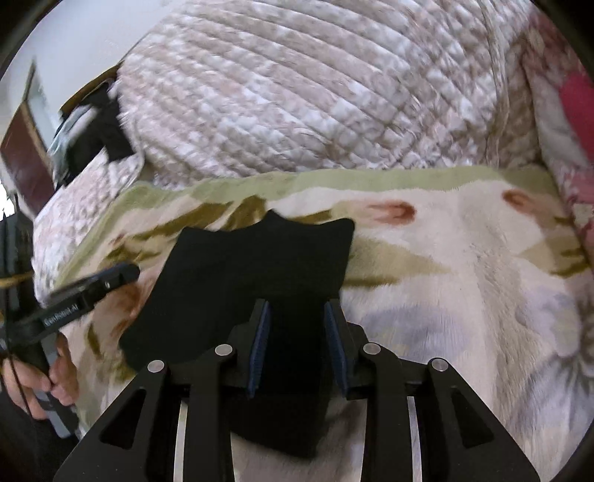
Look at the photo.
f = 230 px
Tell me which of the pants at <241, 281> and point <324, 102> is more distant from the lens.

Point <324, 102>

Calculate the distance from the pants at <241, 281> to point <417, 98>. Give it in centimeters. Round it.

33 centimeters

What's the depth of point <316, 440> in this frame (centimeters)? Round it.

11 centimeters

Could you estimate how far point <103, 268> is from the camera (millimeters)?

286 millimeters

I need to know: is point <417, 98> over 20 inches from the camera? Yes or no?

No

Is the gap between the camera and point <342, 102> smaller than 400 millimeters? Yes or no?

Yes

